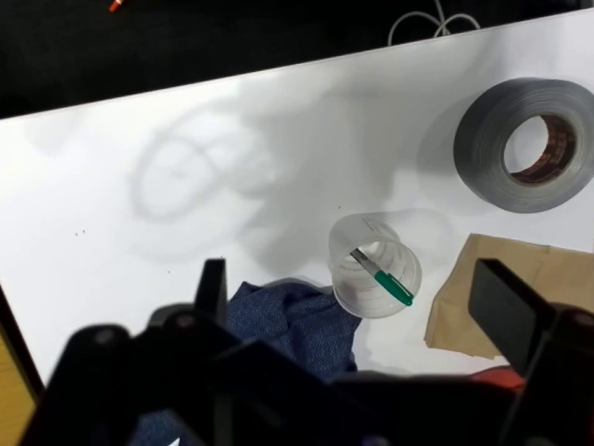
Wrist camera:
how far away is the point at (139, 98) from the point at (18, 126)
Measure in metres. Return JSON. Answer: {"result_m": 0.140}
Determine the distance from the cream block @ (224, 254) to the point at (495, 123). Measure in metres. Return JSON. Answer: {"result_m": null}
Tell me if the white table @ (78, 186) is nearer to the camera than 0.83m. Return JSON. Answer: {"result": true}
If you stretched a string from the point at (146, 97) straight to the cup @ (357, 231), how long would it be? Measure in metres. Return JSON. Answer: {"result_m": 0.273}
Compute the depth of the point at (248, 95) in camera coordinates. Measure in metres. Return JSON. Answer: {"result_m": 0.500}
